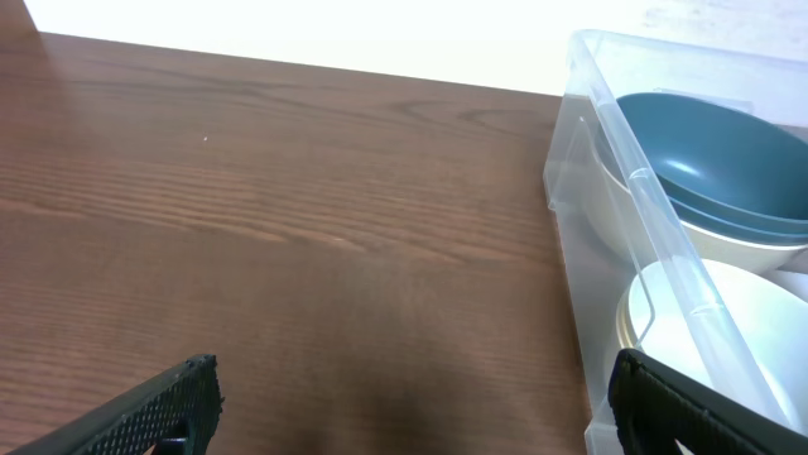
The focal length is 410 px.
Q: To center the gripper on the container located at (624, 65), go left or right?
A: right
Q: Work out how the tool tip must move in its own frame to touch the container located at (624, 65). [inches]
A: 7.6 right / 1.7 up / 12.6 forward
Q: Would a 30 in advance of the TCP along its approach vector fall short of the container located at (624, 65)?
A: No.
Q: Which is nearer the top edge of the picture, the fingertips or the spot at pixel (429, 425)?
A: The fingertips.
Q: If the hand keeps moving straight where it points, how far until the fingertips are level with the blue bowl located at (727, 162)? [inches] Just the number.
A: 10.9
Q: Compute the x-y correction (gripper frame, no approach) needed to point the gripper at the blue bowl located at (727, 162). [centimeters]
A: 28.3 right / 3.3 down
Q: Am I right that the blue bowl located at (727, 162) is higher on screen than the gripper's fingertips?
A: Yes.
